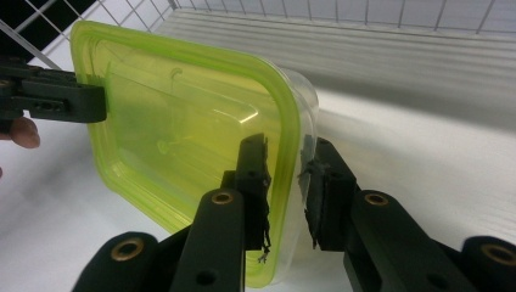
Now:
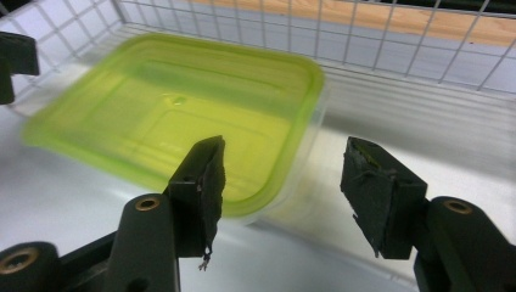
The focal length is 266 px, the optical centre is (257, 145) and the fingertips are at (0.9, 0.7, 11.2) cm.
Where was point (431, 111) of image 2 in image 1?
[506, 73]
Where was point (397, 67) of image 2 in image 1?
[467, 22]
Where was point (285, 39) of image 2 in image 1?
[332, 6]
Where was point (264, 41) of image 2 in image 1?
[309, 11]
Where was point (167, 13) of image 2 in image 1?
out of view
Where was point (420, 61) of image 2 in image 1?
[498, 10]
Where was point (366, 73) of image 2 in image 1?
[427, 34]
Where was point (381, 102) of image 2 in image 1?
[443, 68]
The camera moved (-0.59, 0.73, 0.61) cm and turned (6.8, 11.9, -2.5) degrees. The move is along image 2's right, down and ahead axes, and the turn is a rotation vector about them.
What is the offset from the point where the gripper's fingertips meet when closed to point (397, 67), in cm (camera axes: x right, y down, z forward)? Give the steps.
Same point in image 1: (467, 22)
Lens distortion: small
Without the rotation = (467, 22) rotated by (-6.8, -11.9, 2.5) degrees = (386, 77)
Disparity in x = 386 - 397 = -11 px
Pixels from centre = 386 - 257 = 129 px
Depth = (focal length * move right - pixels from centre * move ahead) / disparity = (266 * (-0.59) - 129 * 0.61) / (-11) = (-156.94 - 78.69) / (-11) = -235.63 / (-11) = 21.4 cm
Right of the camera = (x - centre x) * depth / focal length = (397 - 257) * 21.4 / 266 = 11.3 cm
Down from the camera = (y - centre y) * depth / focal length = (67 - 145) * 21.4 / 266 = -6.3 cm
From the fingertips = (right, down, depth) - fingertips = (11.3, -6.3, 21.4) - (0.9, 0.7, 11.2) = (10.4, -7.0, 10.2) cm
Between the fingers? no
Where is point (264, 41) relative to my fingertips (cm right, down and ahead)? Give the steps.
Same point in image 1: (309, 11)
Lens distortion: small, but there's too little parallax to triangulate reliably
Depth by eye: about 25.7 cm
Right of the camera = (x - centre x) * depth / focal length = (264 - 257) * 25.7 / 266 = 0.7 cm
Down from the camera = (y - centre y) * depth / focal length = (41 - 145) * 25.7 / 266 = -10.0 cm
From the fingertips = (right, down, depth) - fingertips = (0.7, -10.0, 25.7) - (0.9, 0.7, 11.2) = (-0.2, -10.7, 14.5) cm
Between the fingers? no
